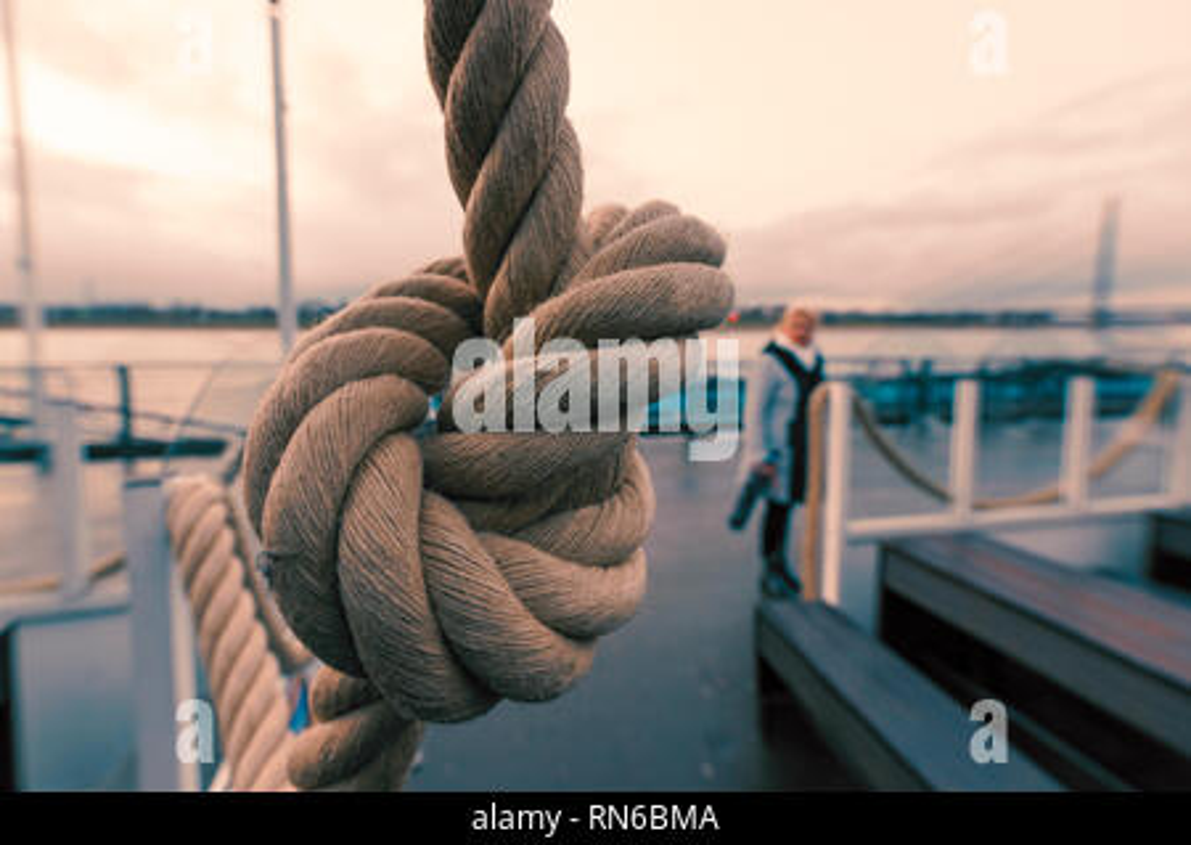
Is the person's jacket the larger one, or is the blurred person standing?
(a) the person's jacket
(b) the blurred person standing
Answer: (b)
